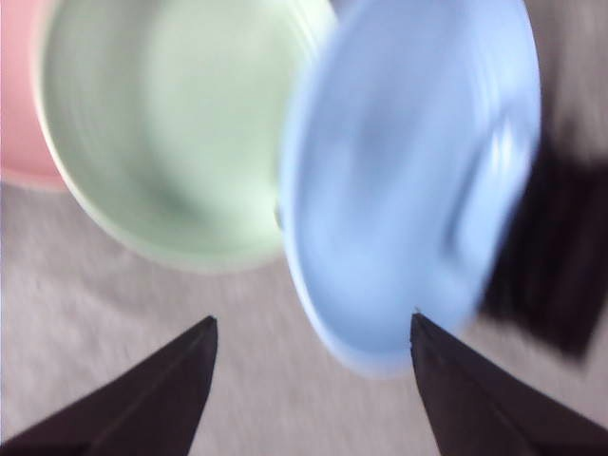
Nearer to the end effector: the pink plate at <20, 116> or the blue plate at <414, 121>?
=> blue plate
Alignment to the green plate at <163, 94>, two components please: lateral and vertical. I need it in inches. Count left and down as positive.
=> (3.6, -2.1)
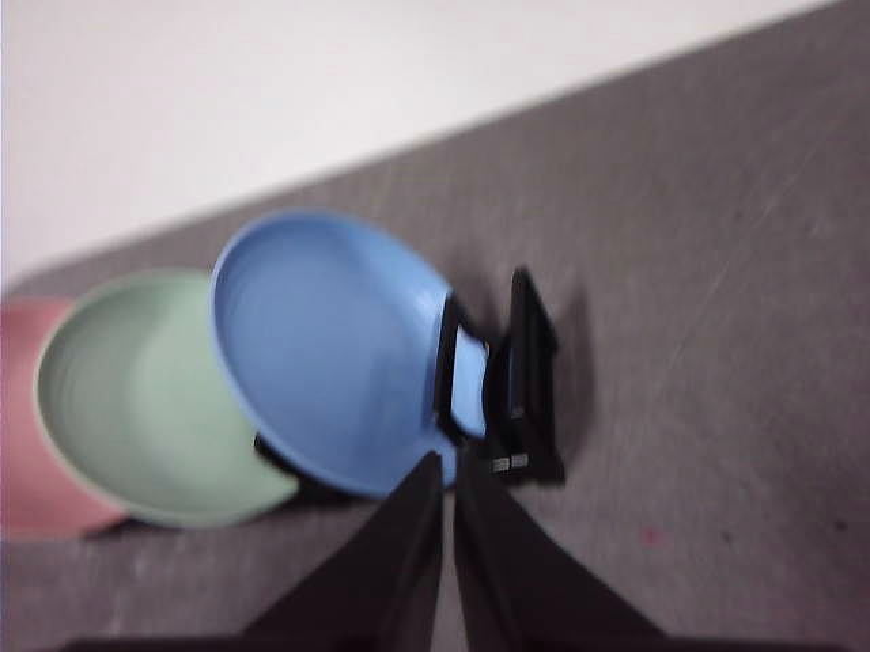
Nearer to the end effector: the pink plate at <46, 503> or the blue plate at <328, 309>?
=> blue plate
